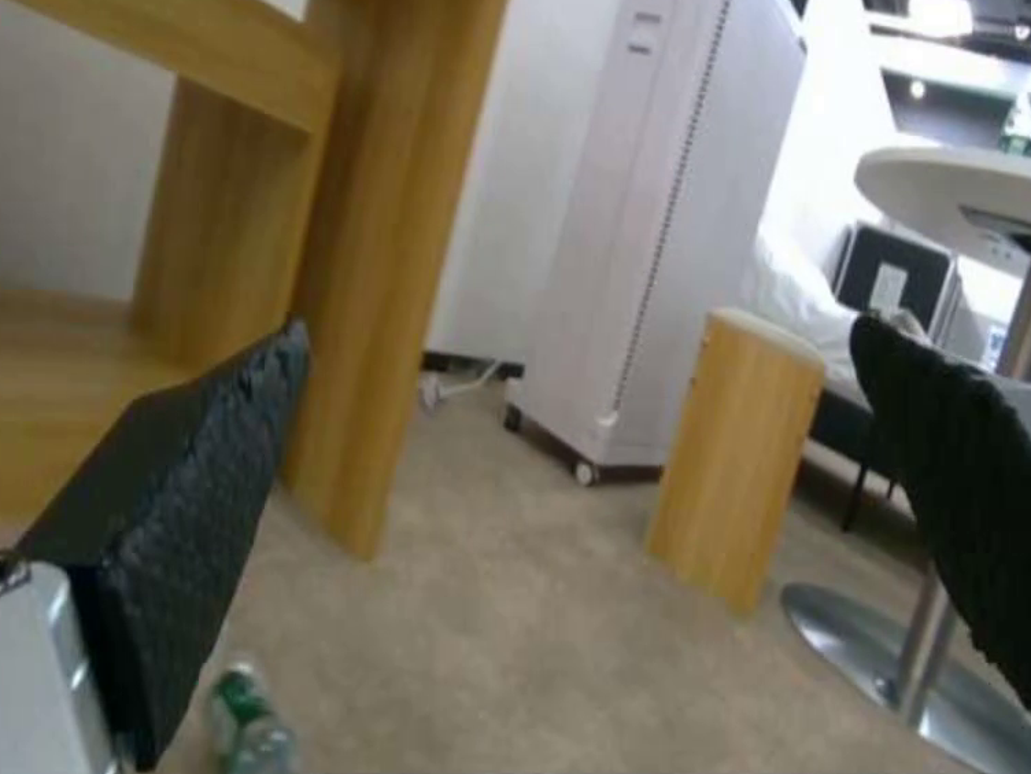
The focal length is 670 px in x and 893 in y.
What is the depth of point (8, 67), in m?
0.96
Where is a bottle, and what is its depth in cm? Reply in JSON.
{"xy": [251, 740], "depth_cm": 51.0}
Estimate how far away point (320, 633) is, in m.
0.74
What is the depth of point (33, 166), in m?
1.02
